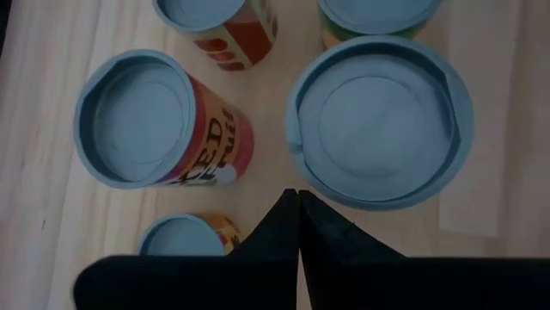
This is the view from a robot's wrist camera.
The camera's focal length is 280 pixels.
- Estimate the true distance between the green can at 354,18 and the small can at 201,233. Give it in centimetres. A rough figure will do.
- ~14 centimetres
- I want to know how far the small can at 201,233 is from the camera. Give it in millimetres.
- ~165 millimetres
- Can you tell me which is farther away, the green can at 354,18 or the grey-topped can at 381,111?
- the green can
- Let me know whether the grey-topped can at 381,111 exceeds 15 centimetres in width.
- no
